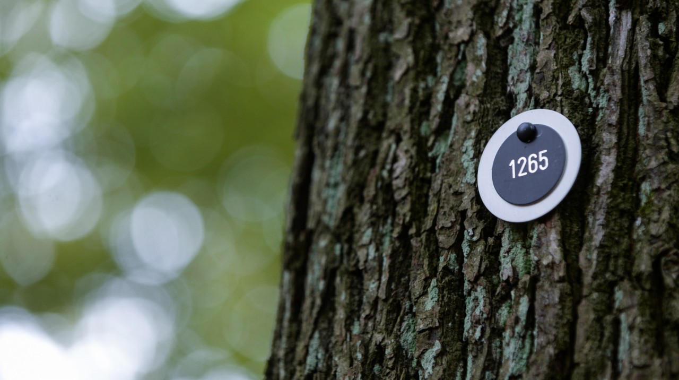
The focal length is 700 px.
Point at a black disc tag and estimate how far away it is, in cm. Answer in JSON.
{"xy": [529, 166], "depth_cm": 25.4}
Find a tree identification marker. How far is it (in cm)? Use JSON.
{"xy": [529, 165], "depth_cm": 25.4}
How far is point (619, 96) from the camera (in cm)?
25.4
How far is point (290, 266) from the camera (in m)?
0.340
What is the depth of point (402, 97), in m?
0.324
